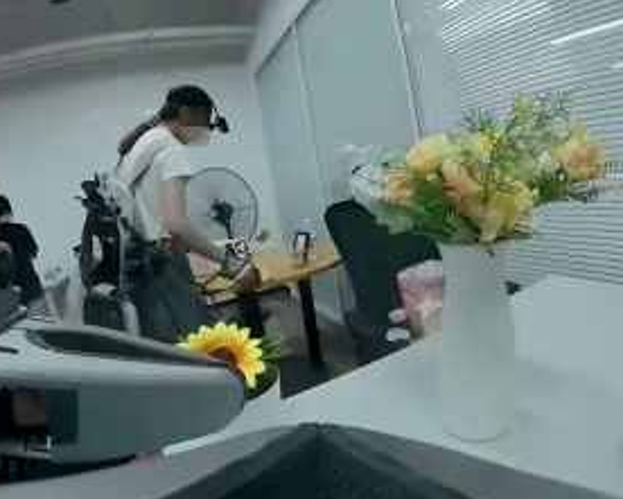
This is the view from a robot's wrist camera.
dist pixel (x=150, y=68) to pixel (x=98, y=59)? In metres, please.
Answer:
0.48 m.
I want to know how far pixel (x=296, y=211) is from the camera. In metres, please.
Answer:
2.96 m.
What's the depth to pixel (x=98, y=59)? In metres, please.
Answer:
2.60 m.
